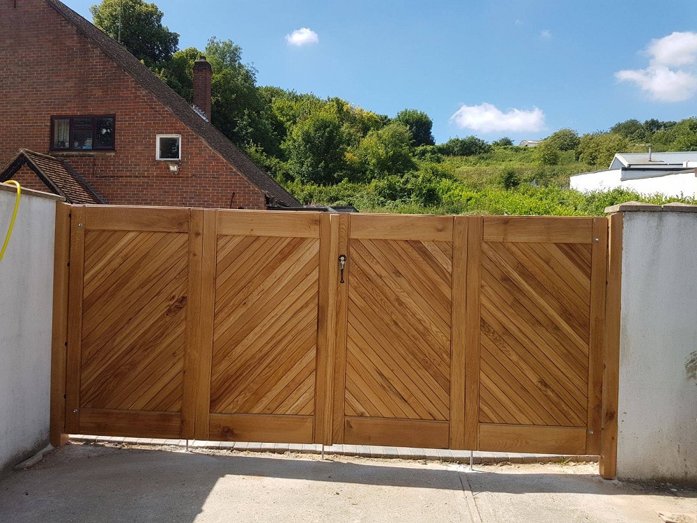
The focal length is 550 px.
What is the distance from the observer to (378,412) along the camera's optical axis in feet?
15.0

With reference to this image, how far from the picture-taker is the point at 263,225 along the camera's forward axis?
4621 mm

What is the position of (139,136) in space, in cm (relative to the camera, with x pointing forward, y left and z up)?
(1537, 586, 350)

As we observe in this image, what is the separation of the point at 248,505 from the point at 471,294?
2.35 metres

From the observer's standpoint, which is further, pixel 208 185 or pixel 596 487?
pixel 208 185

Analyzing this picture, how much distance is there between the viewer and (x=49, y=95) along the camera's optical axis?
50.8 ft

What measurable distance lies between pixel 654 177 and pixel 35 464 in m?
31.8

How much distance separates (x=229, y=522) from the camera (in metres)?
3.59

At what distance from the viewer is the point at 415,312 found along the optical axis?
459 centimetres

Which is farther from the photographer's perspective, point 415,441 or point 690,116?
point 690,116

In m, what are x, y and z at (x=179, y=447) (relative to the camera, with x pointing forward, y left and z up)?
(4.92, 1.51, -1.66)

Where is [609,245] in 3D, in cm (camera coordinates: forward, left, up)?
(443, -210, 13)

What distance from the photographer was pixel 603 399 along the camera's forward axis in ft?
14.6

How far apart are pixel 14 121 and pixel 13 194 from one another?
549 inches

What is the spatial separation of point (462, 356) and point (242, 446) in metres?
2.18

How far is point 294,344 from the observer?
15.2ft

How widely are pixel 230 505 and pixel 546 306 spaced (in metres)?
2.87

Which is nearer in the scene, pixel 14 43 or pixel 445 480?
pixel 445 480

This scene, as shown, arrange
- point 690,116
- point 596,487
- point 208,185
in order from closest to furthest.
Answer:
point 596,487 → point 208,185 → point 690,116

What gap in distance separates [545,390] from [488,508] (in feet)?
3.69

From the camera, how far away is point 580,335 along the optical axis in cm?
451

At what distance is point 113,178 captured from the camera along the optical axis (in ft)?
50.9

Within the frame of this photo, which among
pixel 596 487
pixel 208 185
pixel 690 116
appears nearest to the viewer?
pixel 596 487
